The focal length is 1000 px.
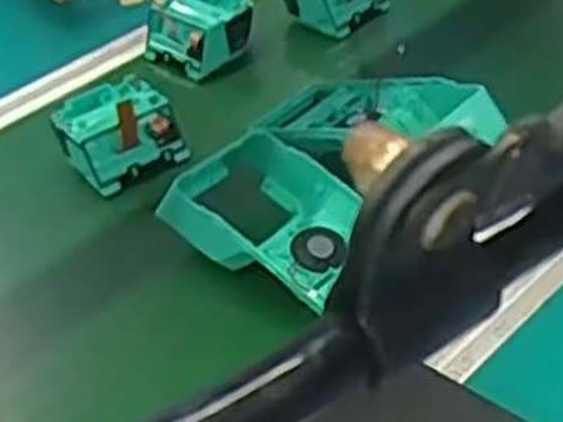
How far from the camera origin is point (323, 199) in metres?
0.635

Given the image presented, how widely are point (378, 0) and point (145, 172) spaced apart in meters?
0.294

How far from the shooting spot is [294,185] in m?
0.661

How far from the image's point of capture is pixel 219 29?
2.674ft

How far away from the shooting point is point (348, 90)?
2.430 ft

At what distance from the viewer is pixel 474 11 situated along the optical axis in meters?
0.929

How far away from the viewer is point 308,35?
33.85 inches

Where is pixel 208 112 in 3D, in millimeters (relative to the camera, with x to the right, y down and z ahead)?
(-58, -79, 815)

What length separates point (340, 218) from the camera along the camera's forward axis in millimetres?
636

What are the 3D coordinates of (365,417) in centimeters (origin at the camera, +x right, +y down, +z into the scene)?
(4.0, 9.7, 46.4)

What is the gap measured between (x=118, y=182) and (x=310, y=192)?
0.490ft

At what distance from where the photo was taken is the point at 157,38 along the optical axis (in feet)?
2.782

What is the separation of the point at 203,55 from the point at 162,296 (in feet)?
0.903

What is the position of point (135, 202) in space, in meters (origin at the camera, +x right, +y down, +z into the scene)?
(-0.100, -0.006, 0.699)

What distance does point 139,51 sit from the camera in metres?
0.856

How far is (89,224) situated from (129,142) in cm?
6.6
